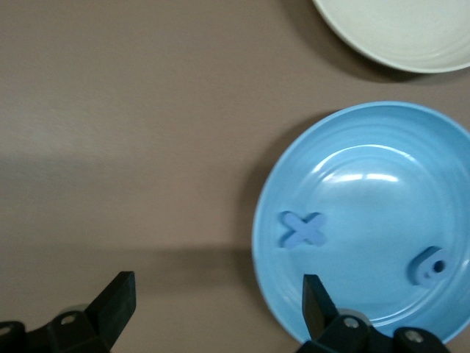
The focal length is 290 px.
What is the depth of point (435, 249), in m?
0.234
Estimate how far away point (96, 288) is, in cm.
21.8
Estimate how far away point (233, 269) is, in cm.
22.8
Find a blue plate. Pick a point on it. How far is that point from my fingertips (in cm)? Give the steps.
Where the fingertips would meet: pixel (219, 287), depth ≈ 16.4 cm
Blue plate: pixel (363, 209), depth ≈ 23.0 cm
Forward = object depth − fingertip depth = 23.0 − 16.4 = 6.6 cm
Right of the fingertips ≈ 11.2 cm
Down from the fingertips ≈ -3.8 cm
Straight-line distance = √(forward² + right² + down²) = √(6.6² + 11.2² + (-3.8)²) = 13.5 cm
